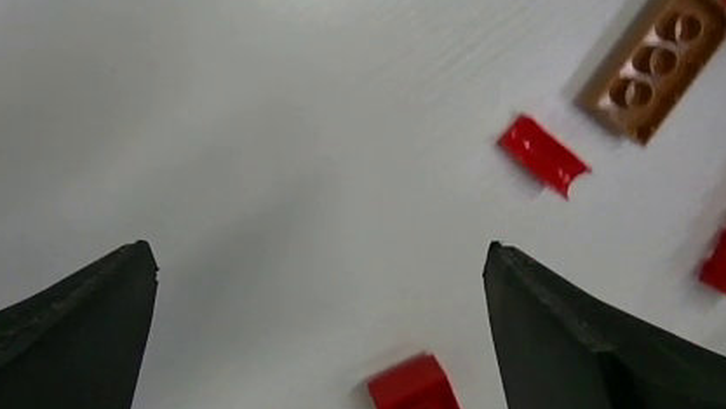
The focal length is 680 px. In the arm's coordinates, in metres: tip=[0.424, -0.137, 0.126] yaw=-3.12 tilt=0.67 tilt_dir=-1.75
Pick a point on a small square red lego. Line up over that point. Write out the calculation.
Small square red lego: at (413, 392)
Going straight down, the gripper lands at: (279, 159)
Offset right in the picture ≈ 0.049 m
Offset up in the picture ≈ -0.094 m
Picture right, in the arm's axes = (cos(yaw), sin(yaw)) = (cos(-3.12), sin(-3.12)) = (-1.000, -0.022)
Picture up, in the arm's axes = (-sin(yaw), cos(yaw)) = (0.022, -1.000)
Move = offset right * picture right + offset up * picture up = 0.049 * (-1.000, -0.022) + (-0.094) * (0.022, -1.000) = (-0.051, 0.093) m
Target = tip + move = (0.424, -0.137) + (-0.051, 0.093) = (0.373, -0.044) m
Distance to move = sqrt((-0.051)^2 + 0.093^2) = 0.106 m
Lined up before moving (within 0.02 m)? 0.106 >= 0.02, so no
